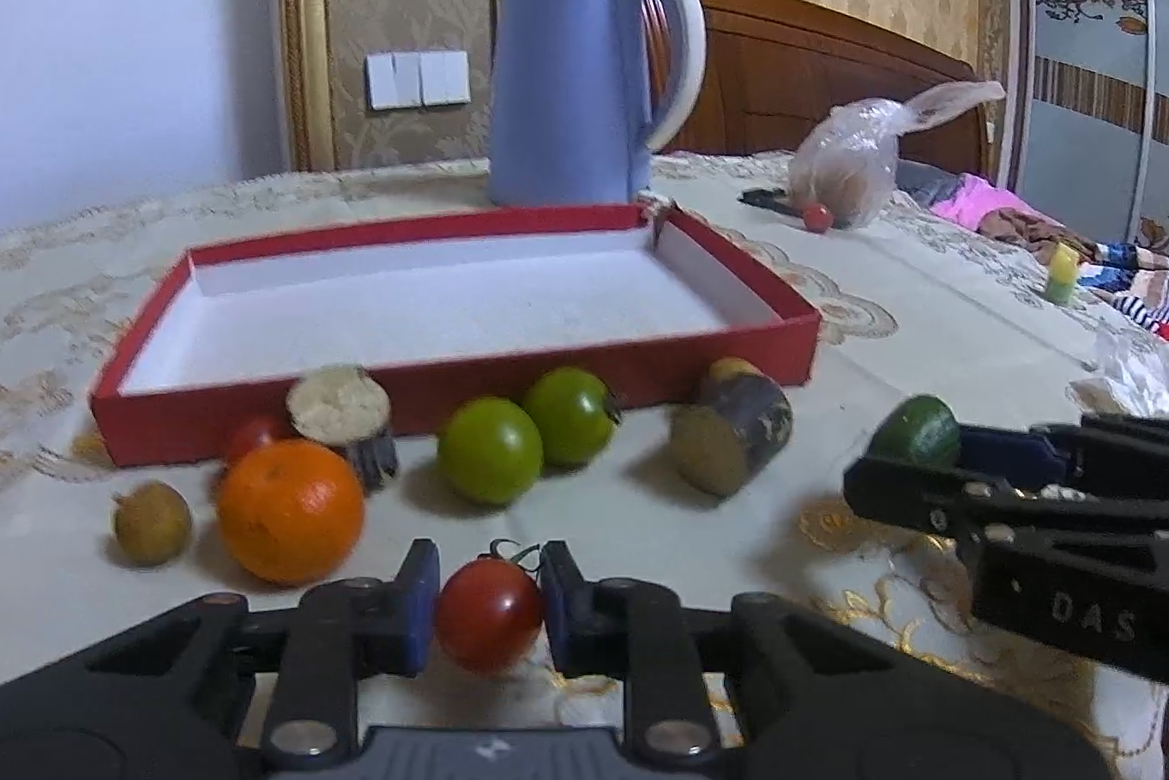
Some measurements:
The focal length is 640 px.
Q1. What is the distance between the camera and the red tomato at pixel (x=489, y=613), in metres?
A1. About 0.125 m.

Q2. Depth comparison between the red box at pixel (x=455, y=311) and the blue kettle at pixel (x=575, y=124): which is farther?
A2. The blue kettle, it's more distant.

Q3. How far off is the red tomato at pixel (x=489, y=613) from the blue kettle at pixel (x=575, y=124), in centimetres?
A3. Close to 45.8 cm.

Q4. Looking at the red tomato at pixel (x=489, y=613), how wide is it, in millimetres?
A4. About 22 mm, judging by the image.

